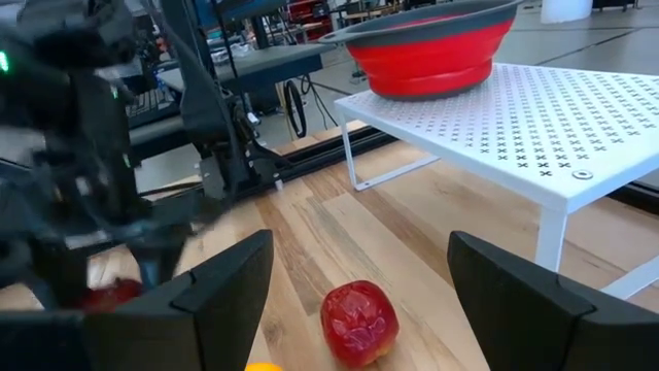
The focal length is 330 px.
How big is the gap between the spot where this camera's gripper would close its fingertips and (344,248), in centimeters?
28.6

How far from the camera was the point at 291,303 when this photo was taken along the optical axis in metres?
0.333

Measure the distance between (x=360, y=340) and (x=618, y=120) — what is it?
24.7cm

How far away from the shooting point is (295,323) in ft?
1.022

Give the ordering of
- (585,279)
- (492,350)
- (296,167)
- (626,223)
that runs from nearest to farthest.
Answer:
(492,350), (585,279), (626,223), (296,167)

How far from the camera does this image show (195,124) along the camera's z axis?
1.542 ft

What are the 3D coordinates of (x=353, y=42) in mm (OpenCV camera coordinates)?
(25, -157, 366)

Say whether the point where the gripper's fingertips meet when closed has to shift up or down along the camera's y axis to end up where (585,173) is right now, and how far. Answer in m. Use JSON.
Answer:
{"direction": "up", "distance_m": 0.026}

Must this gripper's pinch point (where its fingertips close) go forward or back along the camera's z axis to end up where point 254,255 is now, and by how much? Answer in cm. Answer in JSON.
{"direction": "back", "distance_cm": 2.2}

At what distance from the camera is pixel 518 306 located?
0.238 feet

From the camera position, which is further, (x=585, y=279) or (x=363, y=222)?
(x=363, y=222)

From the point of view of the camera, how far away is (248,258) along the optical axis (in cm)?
8.4

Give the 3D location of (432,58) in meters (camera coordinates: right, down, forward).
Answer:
(0.103, -0.130, 0.339)

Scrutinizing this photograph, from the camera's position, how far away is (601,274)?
28.9 centimetres

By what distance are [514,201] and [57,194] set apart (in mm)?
438

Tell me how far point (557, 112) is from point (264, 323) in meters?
0.320

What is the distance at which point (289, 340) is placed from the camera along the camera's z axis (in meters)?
0.296

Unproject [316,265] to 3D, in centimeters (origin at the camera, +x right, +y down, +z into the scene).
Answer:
(-1.6, 8.8, 37.4)

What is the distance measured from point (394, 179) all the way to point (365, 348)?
30.6cm

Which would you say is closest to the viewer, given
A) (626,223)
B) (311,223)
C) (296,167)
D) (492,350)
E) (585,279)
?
(492,350)

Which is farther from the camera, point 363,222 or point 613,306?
point 363,222

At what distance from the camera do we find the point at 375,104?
40.0cm

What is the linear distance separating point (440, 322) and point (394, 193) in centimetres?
22.0

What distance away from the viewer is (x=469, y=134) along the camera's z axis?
273mm

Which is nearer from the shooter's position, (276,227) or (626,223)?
(626,223)

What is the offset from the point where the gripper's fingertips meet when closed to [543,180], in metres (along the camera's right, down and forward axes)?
(0.114, -0.022, 0.087)

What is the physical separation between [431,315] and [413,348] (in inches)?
1.43
